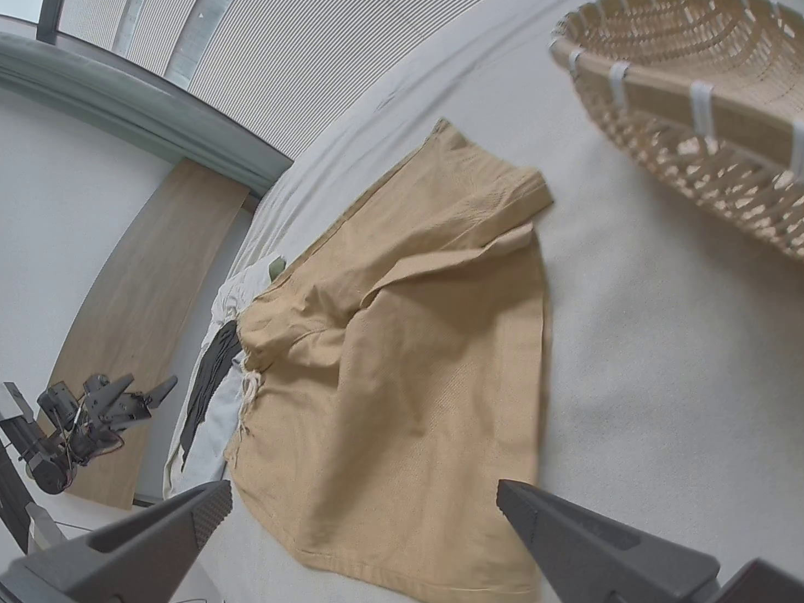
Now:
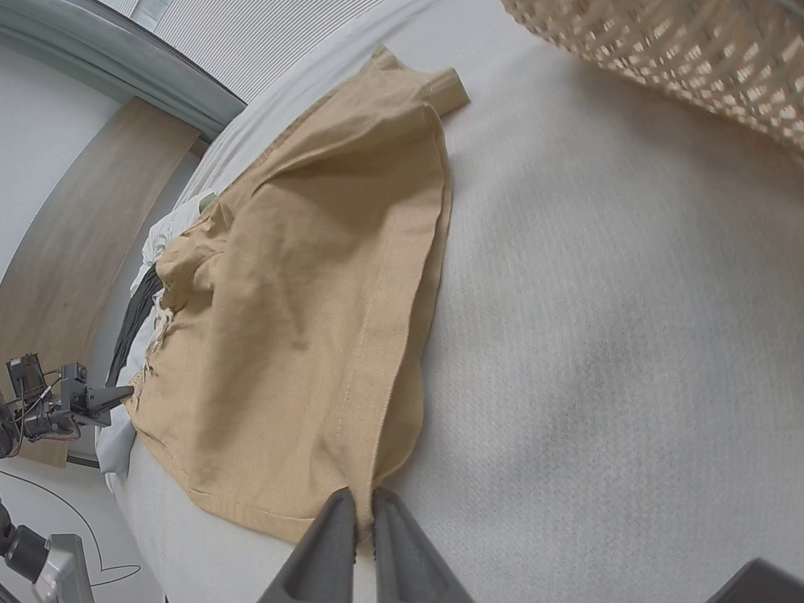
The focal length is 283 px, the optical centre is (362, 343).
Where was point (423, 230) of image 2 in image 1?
[532, 345]
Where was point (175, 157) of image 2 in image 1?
[229, 214]
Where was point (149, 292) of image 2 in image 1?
[225, 352]
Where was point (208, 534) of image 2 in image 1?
[324, 592]
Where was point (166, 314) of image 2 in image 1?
[255, 376]
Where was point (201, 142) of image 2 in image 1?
[251, 198]
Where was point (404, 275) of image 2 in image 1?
[525, 386]
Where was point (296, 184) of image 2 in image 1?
[409, 289]
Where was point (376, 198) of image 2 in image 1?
[485, 304]
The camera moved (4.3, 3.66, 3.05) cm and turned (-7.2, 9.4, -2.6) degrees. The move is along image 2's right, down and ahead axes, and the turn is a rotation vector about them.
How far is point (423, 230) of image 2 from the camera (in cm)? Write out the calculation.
Match in image 1: (532, 345)
Lens distortion: too large to triangulate
Depth ≈ 12.2 cm
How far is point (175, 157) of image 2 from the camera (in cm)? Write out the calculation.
Match in image 1: (229, 214)
Lens distortion: too large to triangulate
Depth ≈ 97.7 cm
